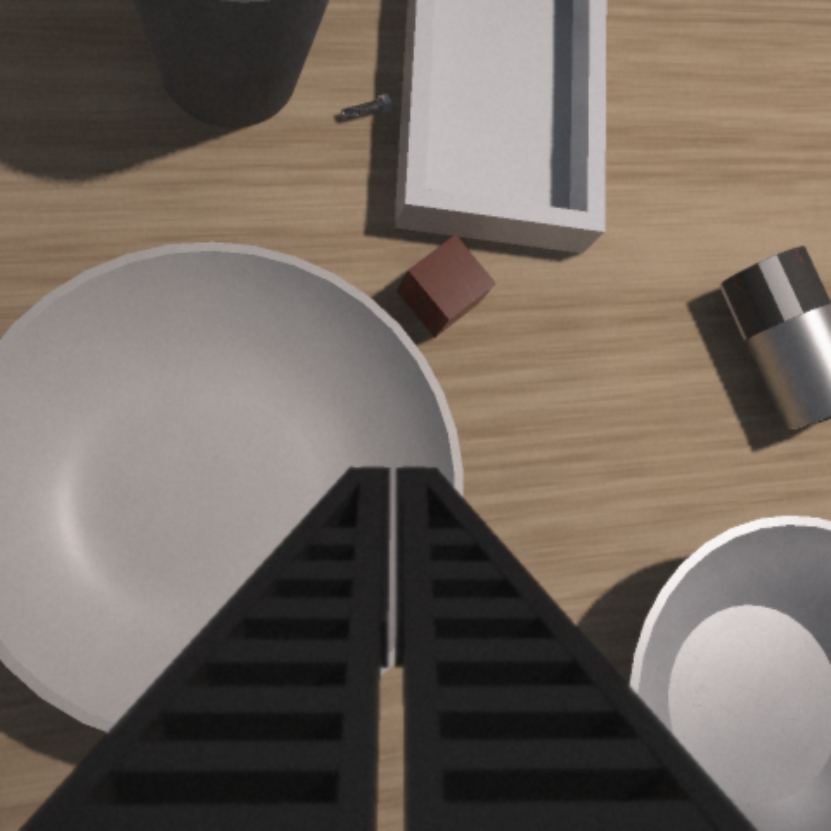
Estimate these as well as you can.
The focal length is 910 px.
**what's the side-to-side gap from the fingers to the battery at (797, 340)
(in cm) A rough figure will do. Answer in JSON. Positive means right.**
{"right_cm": 14}

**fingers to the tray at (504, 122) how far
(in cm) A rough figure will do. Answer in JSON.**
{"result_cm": 27}

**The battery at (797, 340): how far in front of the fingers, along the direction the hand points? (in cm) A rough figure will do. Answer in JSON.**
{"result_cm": 20}

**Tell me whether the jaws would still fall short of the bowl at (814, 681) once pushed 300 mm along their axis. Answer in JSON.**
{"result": false}

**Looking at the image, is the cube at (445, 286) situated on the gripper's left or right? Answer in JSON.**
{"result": "right"}

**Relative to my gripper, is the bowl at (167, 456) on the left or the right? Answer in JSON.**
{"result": "left"}

